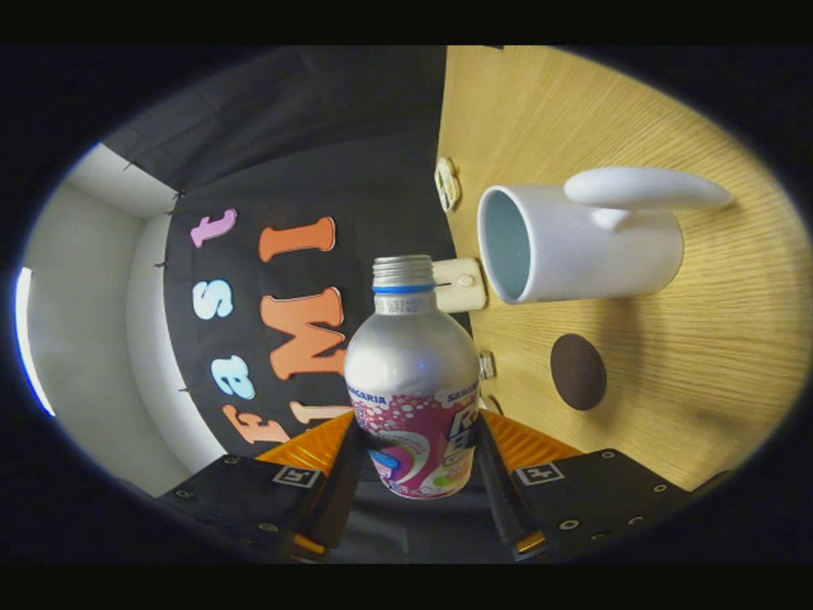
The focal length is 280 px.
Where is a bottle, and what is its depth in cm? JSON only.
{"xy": [412, 354], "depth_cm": 10.2}
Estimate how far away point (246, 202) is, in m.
0.682
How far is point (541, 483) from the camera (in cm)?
6.2
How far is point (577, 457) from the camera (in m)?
0.072
